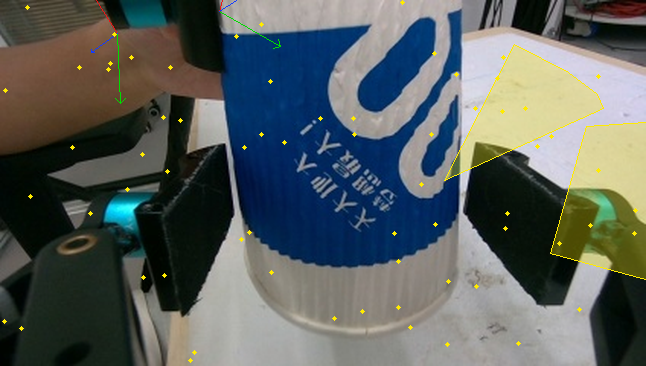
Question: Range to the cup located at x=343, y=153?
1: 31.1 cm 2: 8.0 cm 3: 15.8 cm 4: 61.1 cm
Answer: 2

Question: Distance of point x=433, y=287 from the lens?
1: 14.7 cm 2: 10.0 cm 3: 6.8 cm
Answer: 2

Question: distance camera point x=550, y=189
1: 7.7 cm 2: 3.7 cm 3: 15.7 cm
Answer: 1

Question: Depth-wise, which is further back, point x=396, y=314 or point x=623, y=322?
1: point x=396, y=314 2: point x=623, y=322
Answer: 1

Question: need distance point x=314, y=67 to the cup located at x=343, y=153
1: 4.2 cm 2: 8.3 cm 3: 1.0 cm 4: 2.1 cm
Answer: 4

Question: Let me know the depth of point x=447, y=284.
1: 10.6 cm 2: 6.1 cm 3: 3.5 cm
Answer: 1

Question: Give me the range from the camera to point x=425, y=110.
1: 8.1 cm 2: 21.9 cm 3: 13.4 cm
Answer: 1

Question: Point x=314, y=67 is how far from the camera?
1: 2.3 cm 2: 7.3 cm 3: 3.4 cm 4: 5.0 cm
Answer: 2

